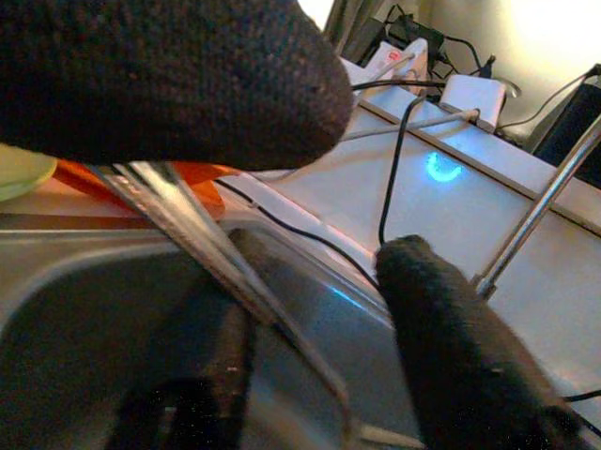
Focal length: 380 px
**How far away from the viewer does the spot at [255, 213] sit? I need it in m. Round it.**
About 0.52 m.

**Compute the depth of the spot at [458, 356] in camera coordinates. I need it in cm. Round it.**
6 cm from the camera.

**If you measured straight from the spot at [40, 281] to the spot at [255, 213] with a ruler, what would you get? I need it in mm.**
It's about 358 mm.

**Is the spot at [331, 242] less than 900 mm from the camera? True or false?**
true

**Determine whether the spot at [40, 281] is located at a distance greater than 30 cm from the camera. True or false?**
false

